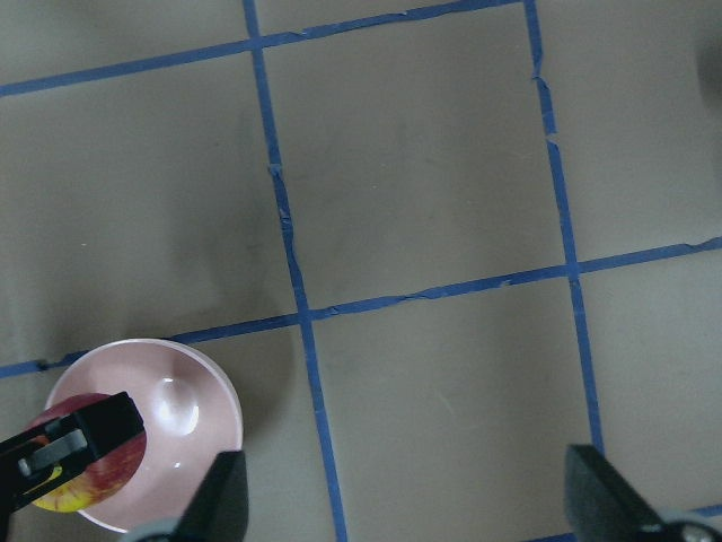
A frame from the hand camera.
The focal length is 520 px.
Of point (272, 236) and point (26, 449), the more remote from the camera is point (272, 236).
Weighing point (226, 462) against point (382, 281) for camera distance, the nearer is point (226, 462).
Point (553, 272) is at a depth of 45.2 centimetres.
